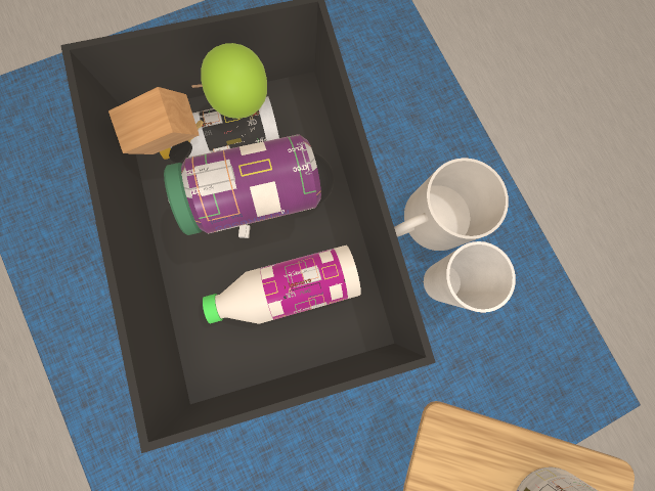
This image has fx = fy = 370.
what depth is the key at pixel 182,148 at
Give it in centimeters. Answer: 40.9 cm
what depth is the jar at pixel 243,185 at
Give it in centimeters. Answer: 32.5 cm
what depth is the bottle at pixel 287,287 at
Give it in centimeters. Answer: 38.8 cm
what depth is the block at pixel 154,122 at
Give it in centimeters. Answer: 37.0 cm
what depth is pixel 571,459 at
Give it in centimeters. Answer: 34.5 cm
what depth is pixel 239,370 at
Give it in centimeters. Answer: 43.3 cm
